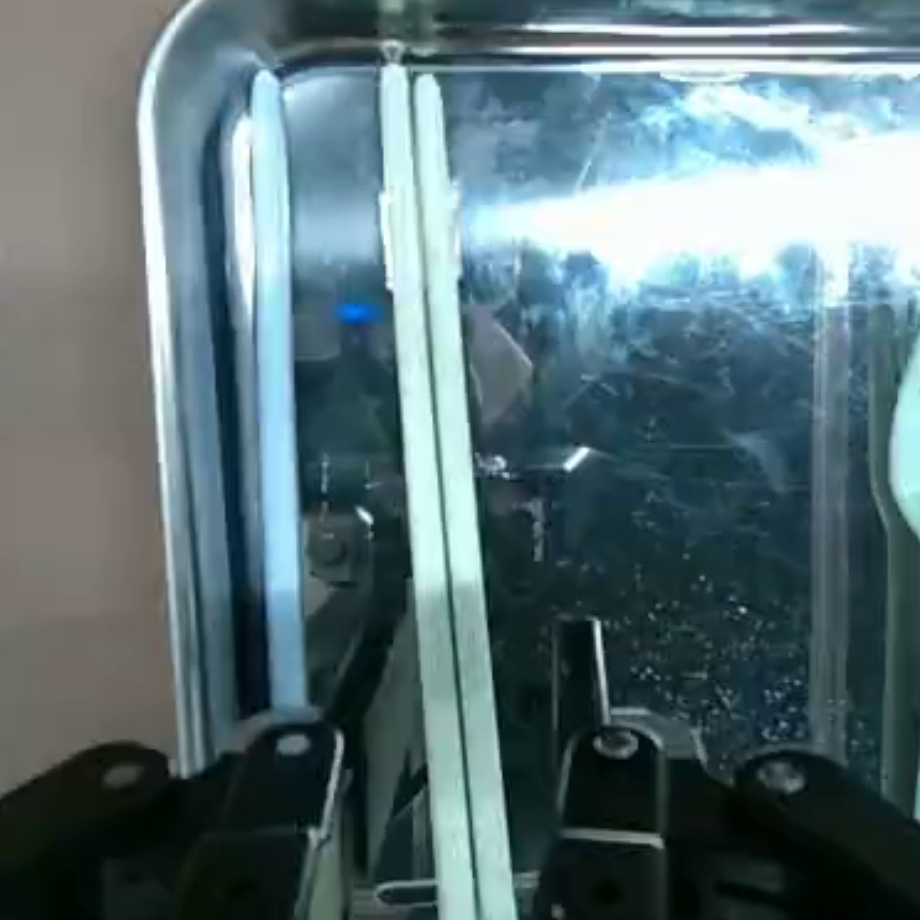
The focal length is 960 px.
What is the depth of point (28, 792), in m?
0.100
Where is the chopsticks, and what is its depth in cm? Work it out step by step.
Pixel: (436, 394)
Edges: (408, 504), (474, 499)
Span in pixels = √((474 − 408)² + (504 − 499)²) = 66 px
Real span ≈ 1.2 cm
Distance = focal length × real span / span in pixels = 960 × 1.2 / 66 = 17.5 cm
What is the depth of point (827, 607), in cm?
19.7
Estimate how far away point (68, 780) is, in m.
0.101
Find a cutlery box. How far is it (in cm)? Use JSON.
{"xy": [703, 11], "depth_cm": 17.9}
